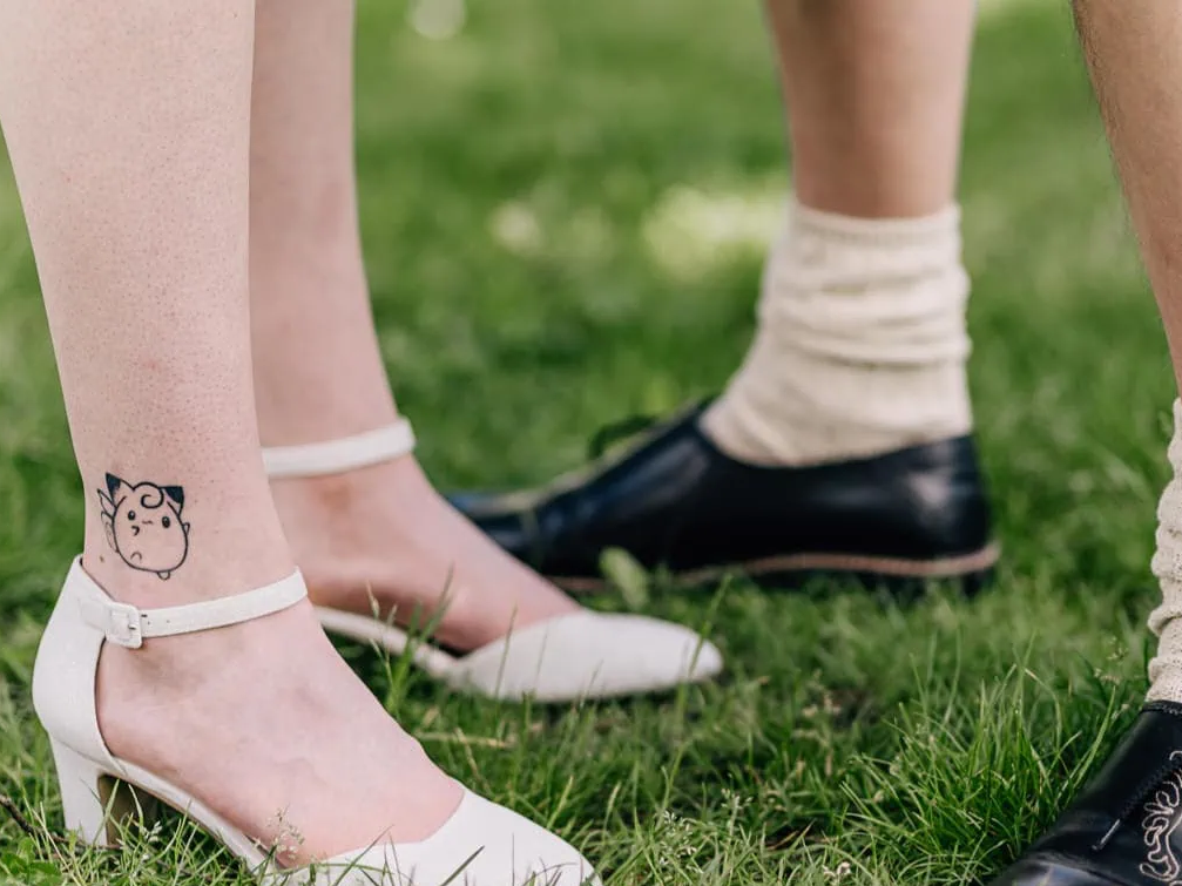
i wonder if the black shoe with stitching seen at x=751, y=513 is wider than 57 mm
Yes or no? yes
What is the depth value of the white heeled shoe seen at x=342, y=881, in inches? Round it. roughly 39 in
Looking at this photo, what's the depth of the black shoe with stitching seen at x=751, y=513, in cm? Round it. roughly 133 cm
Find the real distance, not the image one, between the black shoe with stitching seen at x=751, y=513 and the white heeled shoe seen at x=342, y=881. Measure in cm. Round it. roughly 42 cm
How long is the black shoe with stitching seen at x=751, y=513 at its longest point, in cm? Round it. roughly 29 cm
